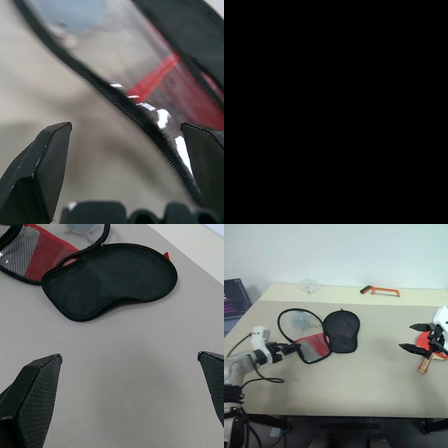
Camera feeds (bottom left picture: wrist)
**Question:** Which is the closer of the two, the case at <110, 280> or the spot at pixel <29, 394>?
**Answer:** The spot at pixel <29, 394>

**Question:** What's the depth of the spot at pixel <54, 301> in this frame?
**Answer:** 28.9 cm

**Question:** Camera distance of the spot at pixel <109, 283>?
**Answer:** 32.2 cm

**Question:** Can you tell how far the spot at pixel <56, 299> is from the camera?
**Answer:** 29.2 cm

**Question:** So how far away from us is the spot at pixel <83, 268> in this picture?
**Answer:** 33.3 cm

